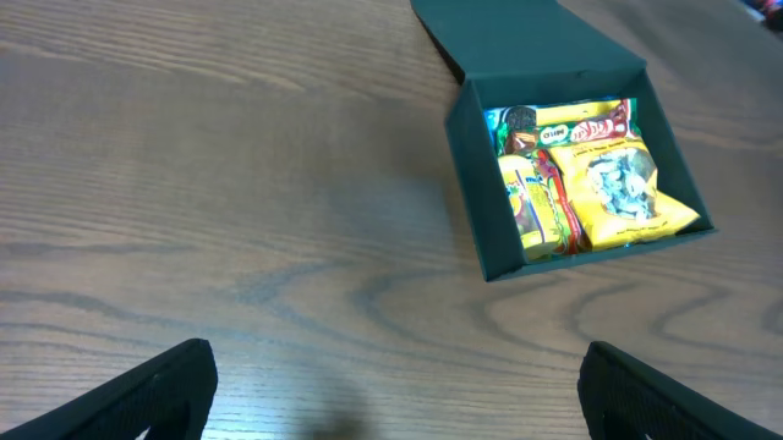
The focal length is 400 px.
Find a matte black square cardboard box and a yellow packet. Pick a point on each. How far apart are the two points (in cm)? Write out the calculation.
Matte black square cardboard box: at (526, 54), depth ≈ 41.3 cm
Yellow packet: at (627, 213), depth ≈ 36.7 cm
Gap across the image ≈ 18.4 cm
Depth gap = 41.3 - 36.7 = 4.6 cm
Distance = sqrt(gap across the image^2 + depth gap^2) = sqrt(18.4^2 + 4.6^2) = 19.0 cm
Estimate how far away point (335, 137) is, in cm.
41.6
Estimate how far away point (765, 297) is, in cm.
43.3
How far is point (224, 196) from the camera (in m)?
0.379
